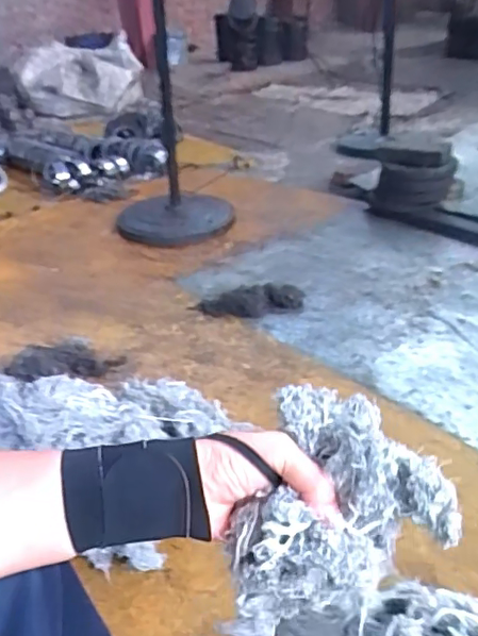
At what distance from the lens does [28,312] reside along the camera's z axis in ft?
5.55

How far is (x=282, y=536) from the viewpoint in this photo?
327mm

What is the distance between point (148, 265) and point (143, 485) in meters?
1.60

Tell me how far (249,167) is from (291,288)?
1.30 meters

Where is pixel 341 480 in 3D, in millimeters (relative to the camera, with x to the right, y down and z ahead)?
(60, 96, 347)

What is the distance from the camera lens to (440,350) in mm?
1335

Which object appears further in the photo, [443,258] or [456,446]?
[443,258]

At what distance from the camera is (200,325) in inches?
59.73

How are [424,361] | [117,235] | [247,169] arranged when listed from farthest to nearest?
[247,169] → [117,235] → [424,361]

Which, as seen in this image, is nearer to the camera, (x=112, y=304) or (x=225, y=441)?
(x=225, y=441)

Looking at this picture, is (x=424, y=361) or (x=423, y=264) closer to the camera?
(x=424, y=361)

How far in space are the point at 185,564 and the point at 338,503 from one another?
633mm

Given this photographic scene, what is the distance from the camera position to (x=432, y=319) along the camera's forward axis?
1436 mm

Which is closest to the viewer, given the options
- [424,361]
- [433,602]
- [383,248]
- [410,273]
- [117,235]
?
[433,602]

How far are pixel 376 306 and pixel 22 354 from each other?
2.821 feet

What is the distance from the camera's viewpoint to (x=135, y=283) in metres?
1.77

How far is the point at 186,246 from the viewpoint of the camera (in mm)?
1909

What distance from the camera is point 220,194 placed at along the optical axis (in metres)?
2.52

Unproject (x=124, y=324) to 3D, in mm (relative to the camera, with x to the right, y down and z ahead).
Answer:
(-304, 19, 1560)

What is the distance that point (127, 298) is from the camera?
1700 millimetres

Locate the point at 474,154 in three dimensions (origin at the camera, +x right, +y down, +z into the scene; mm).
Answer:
(930, -642, 2430)

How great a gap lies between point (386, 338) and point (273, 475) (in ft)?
3.51

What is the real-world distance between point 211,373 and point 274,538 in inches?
40.70
